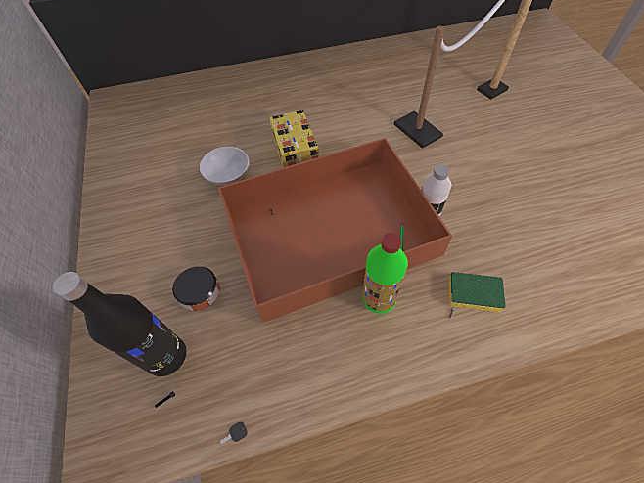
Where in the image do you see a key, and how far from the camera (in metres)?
[236,432], 0.630 metres

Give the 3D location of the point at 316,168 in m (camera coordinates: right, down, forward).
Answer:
(-0.013, -0.169, 0.885)

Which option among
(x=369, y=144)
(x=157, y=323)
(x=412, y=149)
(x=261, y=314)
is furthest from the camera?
(x=412, y=149)

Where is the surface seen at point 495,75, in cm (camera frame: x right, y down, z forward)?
(48.0, -45.9, 104.1)

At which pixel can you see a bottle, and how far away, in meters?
(384, 275), 0.609 meters

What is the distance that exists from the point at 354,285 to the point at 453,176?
0.39 m

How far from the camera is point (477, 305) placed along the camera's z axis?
71.6 centimetres

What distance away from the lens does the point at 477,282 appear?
2.411 feet

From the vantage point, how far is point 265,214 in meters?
0.87

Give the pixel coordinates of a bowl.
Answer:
[224,165]

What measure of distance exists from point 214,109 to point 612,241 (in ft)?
3.41

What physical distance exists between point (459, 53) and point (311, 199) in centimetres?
74.0

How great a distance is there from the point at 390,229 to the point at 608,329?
458 millimetres

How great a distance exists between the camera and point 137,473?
608 millimetres

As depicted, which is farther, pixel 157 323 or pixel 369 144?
pixel 369 144

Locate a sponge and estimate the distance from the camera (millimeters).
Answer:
(476,291), 724 millimeters

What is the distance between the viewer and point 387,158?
2.990 ft

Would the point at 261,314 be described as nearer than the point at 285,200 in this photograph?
Yes

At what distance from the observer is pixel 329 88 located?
111.7 centimetres

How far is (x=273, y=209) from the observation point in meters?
0.88

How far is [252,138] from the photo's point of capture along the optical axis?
3.328 ft
